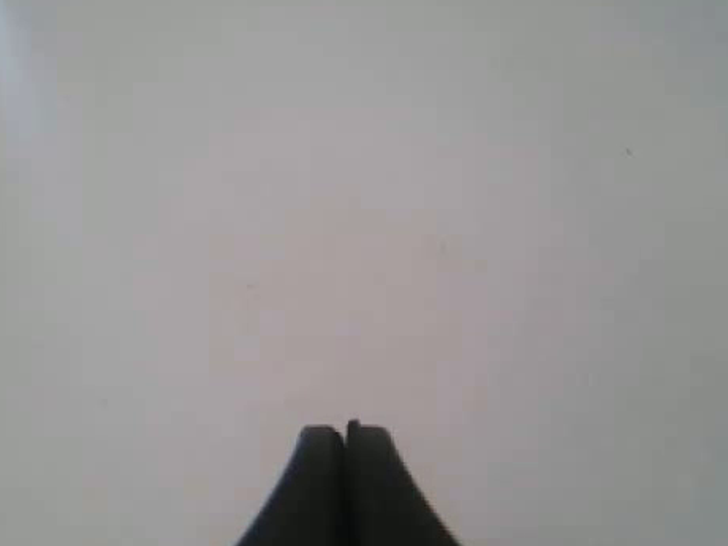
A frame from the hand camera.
Looking at the surface at 657,516 and the surface at 599,113, the one further back is the surface at 599,113.
The surface at 697,127 is at a depth of 40.7 centimeters.
Measured from the camera, the surface at 109,67 is 45.3 centimeters away.
Seen from the camera, the surface at 502,203 lies at a depth of 36.1 centimeters.
